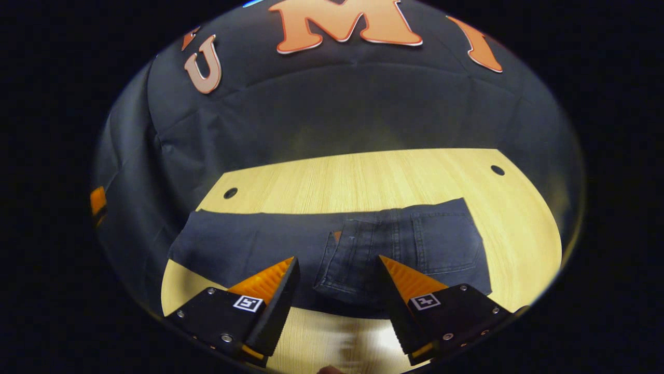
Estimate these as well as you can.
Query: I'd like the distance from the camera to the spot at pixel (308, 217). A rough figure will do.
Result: Depth: 34 centimeters.
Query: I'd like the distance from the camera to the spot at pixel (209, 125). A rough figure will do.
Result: Depth: 47 centimeters.
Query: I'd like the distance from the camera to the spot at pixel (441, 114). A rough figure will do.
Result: Depth: 34 centimeters.
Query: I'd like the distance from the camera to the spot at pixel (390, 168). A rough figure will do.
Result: Depth: 43 centimeters.
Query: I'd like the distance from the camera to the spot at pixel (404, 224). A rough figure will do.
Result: Depth: 25 centimeters.
